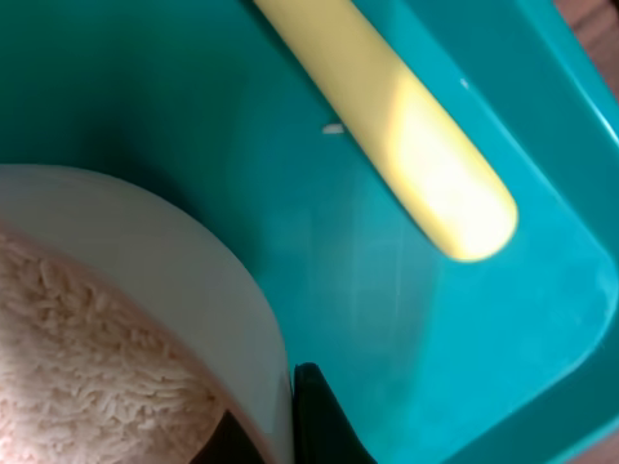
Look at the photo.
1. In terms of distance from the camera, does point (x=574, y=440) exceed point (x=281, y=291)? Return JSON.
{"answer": true}
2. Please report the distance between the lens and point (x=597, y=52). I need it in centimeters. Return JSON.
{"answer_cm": 10.0}
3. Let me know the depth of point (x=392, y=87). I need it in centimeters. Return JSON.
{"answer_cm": 8.5}
